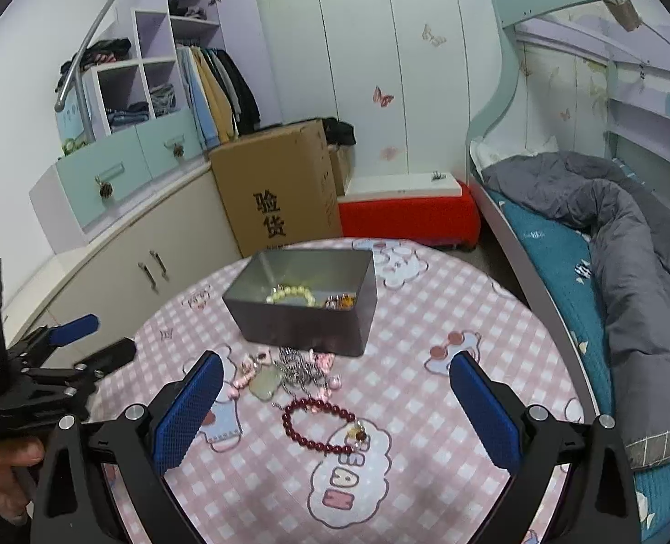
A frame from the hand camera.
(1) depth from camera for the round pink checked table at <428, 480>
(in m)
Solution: 0.160 m
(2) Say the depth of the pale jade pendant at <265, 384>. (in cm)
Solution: 25.3 cm
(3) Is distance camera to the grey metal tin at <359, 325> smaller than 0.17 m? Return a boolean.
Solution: false
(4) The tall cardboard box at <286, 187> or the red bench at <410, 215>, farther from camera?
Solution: the red bench
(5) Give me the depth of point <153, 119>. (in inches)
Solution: 32.6 in
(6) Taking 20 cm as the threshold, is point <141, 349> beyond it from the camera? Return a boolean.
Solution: true
